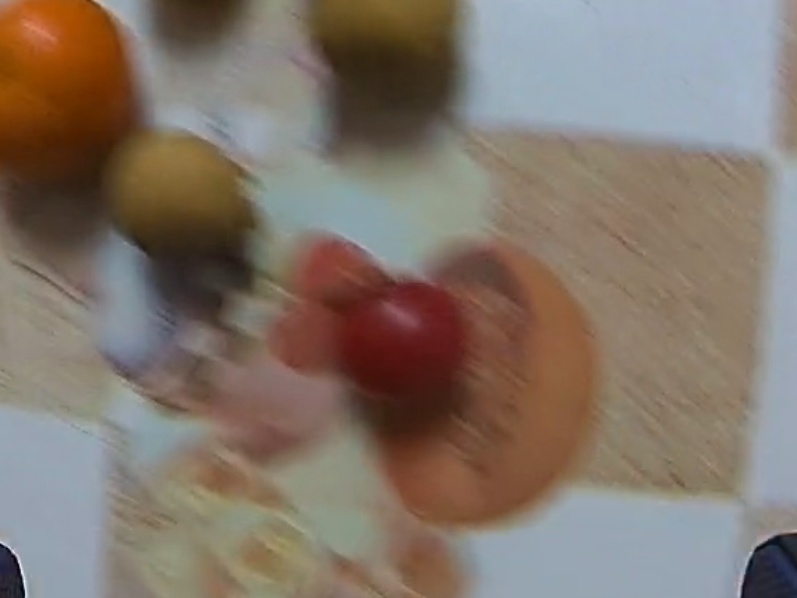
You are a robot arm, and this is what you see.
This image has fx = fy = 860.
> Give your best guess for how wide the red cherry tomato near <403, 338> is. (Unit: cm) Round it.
2 cm
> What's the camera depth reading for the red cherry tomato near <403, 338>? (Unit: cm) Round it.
14 cm
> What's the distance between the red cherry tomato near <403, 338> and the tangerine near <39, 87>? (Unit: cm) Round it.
8 cm
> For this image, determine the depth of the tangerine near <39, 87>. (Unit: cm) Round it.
15 cm
